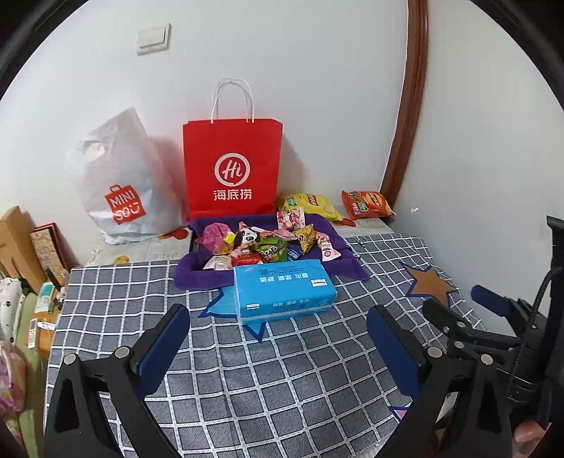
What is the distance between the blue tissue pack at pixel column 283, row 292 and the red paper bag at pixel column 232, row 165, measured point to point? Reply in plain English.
Roughly 32.5 centimetres in a straight line.

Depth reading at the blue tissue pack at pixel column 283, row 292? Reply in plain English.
It's about 32.2 centimetres away.

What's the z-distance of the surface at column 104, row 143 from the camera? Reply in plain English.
The surface at column 104, row 143 sits about 28.9 centimetres away.

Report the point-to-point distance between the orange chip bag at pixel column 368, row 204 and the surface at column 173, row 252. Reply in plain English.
Straight line: 61.5 centimetres.

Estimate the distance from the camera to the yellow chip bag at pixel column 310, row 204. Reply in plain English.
Roughly 62.4 centimetres.

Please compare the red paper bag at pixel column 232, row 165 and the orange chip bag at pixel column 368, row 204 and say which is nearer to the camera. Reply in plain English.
The red paper bag, I think.

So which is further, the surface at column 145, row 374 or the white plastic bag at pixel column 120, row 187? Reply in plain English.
That's the white plastic bag at pixel column 120, row 187.

